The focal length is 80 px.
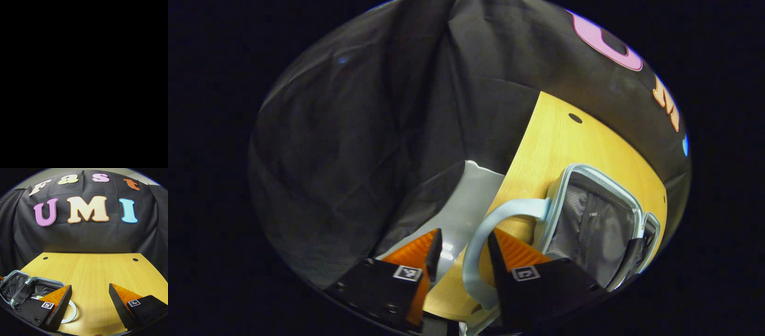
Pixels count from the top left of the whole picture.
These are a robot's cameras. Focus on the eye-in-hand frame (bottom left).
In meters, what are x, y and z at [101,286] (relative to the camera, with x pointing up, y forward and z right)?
(-0.212, 0.359, 0.090)

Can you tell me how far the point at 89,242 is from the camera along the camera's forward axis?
677 millimetres

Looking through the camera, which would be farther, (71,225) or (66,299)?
(71,225)

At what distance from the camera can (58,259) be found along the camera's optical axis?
67.0cm

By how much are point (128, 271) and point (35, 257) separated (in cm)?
99.5

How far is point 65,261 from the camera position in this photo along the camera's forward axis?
0.624m

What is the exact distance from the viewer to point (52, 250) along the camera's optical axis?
749 millimetres

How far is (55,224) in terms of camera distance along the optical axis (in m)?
0.606

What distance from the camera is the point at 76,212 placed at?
0.558m

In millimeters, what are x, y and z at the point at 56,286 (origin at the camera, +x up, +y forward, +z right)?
(-197, 324, -143)

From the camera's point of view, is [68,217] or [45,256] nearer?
[68,217]

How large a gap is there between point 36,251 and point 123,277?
35.94 inches

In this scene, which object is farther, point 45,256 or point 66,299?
point 45,256

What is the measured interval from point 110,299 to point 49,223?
0.786 meters

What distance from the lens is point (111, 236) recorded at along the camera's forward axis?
24.95 inches

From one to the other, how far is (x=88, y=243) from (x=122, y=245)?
33.4 cm

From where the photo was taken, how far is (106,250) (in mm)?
702
